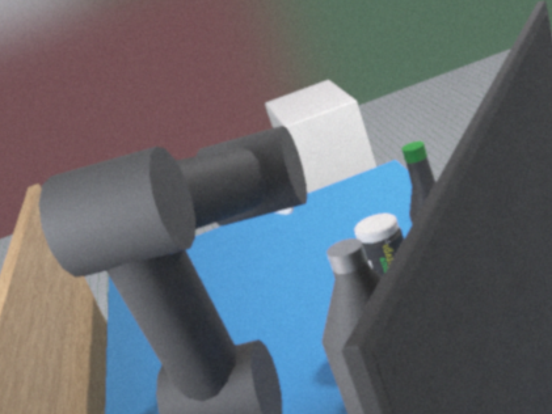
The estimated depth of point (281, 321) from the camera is 127.8 centimeters.
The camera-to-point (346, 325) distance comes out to 68.6 centimeters.
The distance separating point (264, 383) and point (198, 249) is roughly 79.3 centimeters.
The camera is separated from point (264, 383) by 87.7 centimeters.
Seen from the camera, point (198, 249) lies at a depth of 165.2 centimeters.
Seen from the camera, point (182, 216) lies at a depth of 77.6 centimeters.
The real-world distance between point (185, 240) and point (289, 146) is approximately 26.7 centimeters.
